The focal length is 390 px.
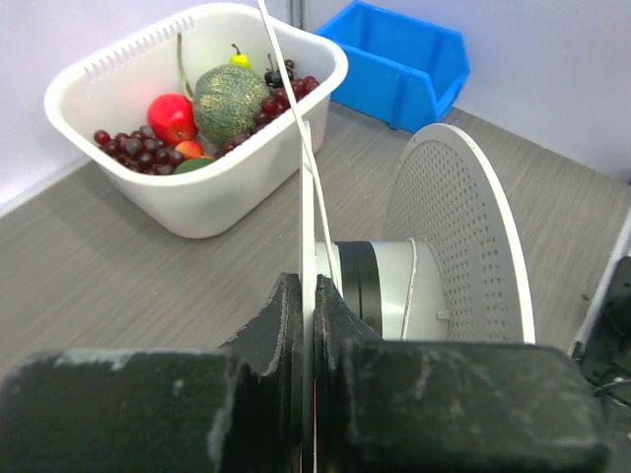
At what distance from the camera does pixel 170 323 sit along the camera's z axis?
0.46 meters

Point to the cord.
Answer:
(295, 109)

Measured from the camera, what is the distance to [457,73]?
672 millimetres

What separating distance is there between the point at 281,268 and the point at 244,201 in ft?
0.33

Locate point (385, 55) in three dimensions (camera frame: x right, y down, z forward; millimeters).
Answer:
(129, -343, 722)

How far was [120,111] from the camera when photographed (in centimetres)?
55.6

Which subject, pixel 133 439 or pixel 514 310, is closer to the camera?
pixel 133 439

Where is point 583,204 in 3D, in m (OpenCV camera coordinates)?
(0.402, -0.051, 0.577)

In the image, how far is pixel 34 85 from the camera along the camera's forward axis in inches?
20.58

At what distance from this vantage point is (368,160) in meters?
0.62

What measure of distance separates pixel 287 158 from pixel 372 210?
0.14 m

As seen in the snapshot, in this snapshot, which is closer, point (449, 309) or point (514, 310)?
point (514, 310)

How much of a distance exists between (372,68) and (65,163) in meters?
0.51

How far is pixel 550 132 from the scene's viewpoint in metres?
0.66

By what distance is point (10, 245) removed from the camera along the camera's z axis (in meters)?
0.51

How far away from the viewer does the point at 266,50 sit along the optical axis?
60.7 cm

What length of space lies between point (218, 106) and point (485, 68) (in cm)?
46.4
